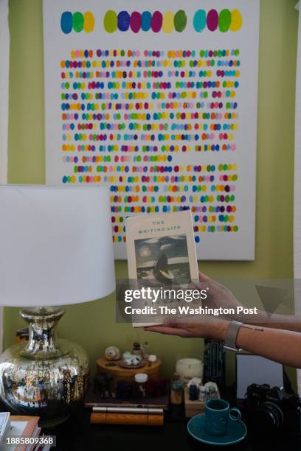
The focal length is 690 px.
Check: the silver wristwatch nearer than 80 centimetres to camera? Return JSON. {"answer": false}
the depth at pixel (90, 311)? In centimetres, please. Return JSON. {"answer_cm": 169}
From the small glass bottle @ (176, 390), how far is the book cover @ (161, 257)? In centimetres, please. Return JSON. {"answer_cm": 32}
Depth estimate for the teal saucer, please. In centimetres, please. Return JSON. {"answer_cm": 137}
Camera-to-teal teacup range? In centimetres, please. Return JSON. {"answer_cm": 137}
Measure the teal teacup @ (219, 416) to the camera lens @ (269, 417), straight line. In centimetres, please. Return JSON. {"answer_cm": 11}
I'm wondering how far the silver wristwatch @ (232, 336) is from the teal saucer @ (216, 440). In centimetres, please. Return JSON. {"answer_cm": 24}
What depth would a depth sensor at the camera report for the camera lens? In centimetres, please. Return JSON. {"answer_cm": 139}
